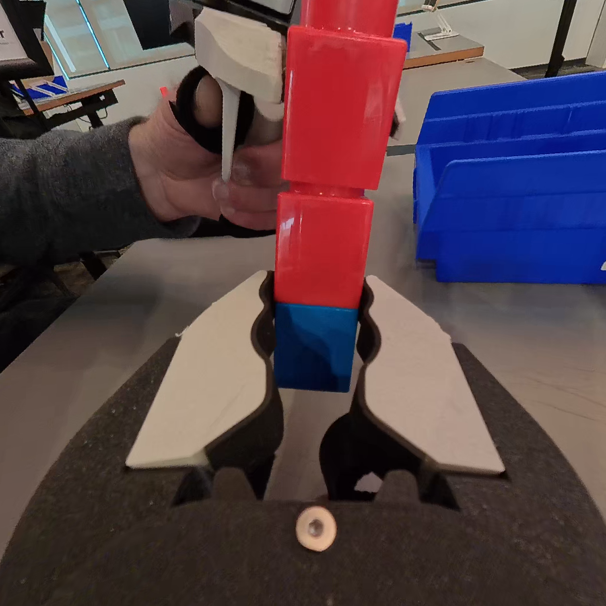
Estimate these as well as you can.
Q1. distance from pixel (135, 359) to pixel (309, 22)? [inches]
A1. 9.9

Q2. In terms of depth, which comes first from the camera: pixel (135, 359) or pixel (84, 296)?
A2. pixel (135, 359)

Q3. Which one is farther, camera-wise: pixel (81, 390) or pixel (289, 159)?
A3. pixel (81, 390)

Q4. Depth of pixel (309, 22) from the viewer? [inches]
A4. 3.4

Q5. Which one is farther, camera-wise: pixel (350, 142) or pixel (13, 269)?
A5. pixel (13, 269)

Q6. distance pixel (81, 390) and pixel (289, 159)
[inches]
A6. 9.6

